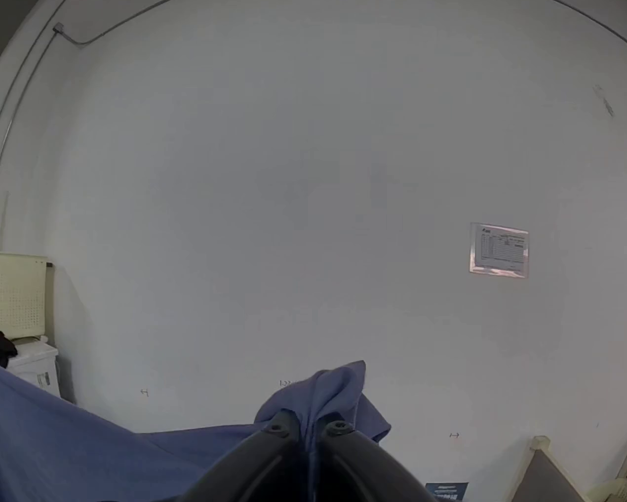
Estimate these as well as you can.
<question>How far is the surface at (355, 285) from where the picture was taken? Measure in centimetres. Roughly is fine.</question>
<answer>86</answer>
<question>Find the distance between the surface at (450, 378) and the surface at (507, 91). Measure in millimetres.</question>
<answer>1080</answer>
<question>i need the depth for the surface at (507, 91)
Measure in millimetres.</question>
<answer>814</answer>
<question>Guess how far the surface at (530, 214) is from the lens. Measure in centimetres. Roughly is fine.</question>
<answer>77</answer>
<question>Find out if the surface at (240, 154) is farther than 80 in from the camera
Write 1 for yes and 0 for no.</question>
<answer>0</answer>
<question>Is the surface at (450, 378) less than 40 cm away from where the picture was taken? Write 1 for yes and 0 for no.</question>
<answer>0</answer>
